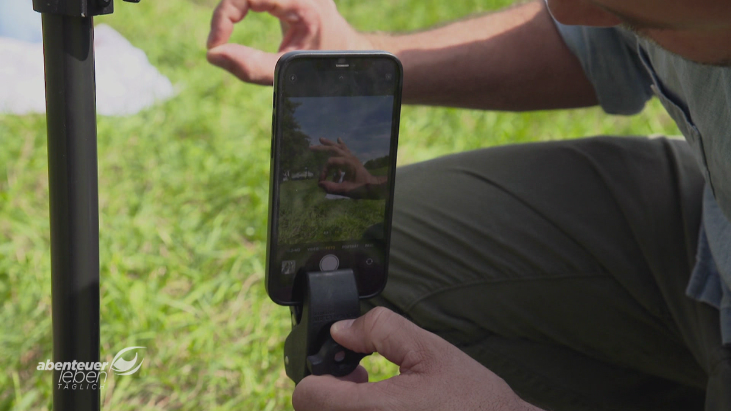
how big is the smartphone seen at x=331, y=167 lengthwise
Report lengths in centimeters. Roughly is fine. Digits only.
15
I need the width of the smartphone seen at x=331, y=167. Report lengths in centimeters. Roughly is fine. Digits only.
8
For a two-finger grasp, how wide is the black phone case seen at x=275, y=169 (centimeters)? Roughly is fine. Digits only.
8
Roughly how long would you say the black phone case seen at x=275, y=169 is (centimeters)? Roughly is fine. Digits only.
16
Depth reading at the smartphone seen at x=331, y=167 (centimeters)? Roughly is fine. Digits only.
70
